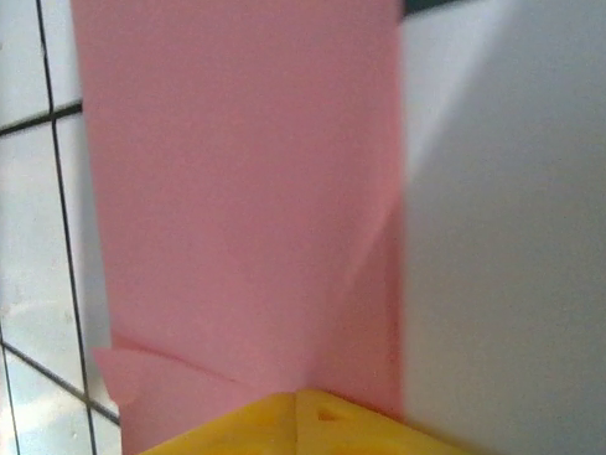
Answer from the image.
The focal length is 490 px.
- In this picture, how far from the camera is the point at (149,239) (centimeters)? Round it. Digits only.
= 13
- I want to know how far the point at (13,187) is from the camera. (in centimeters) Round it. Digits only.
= 20
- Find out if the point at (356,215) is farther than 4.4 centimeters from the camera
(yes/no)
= Yes
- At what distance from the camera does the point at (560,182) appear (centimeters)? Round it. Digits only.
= 6
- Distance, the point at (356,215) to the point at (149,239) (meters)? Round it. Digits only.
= 0.07
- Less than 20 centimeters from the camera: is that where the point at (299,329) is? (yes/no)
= Yes
